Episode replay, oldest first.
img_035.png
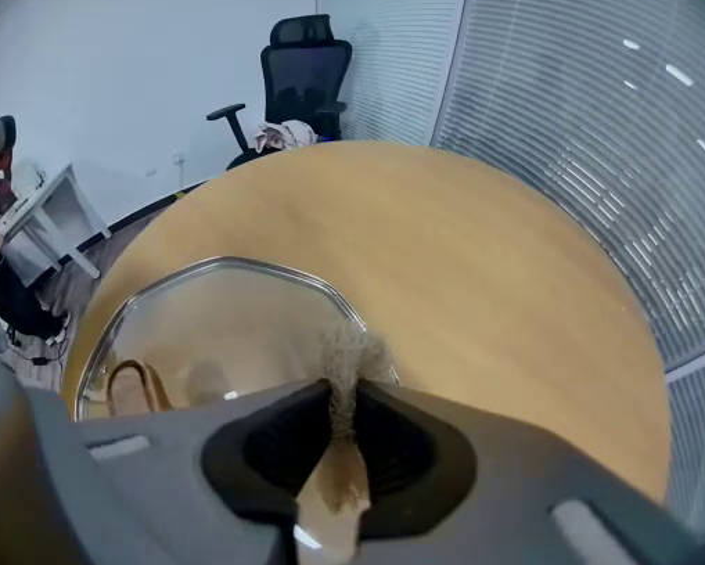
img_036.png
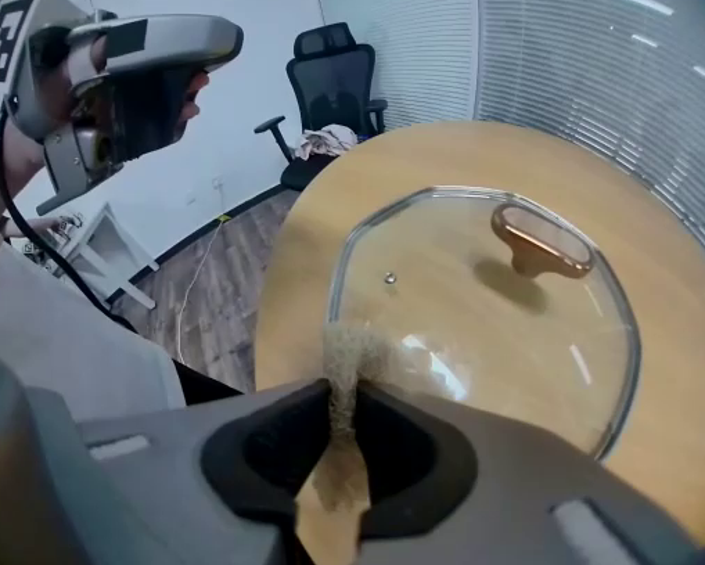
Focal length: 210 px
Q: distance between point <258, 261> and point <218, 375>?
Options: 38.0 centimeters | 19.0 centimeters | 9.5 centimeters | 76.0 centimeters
76.0 centimeters
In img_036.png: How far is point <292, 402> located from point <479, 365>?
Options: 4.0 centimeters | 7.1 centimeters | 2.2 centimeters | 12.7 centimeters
12.7 centimeters
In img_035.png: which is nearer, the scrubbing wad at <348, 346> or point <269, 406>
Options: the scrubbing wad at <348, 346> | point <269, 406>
point <269, 406>
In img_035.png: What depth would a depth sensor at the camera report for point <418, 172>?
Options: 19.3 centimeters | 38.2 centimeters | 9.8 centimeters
38.2 centimeters
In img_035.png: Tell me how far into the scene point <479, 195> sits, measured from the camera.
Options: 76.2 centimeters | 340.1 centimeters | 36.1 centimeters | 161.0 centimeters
36.1 centimeters
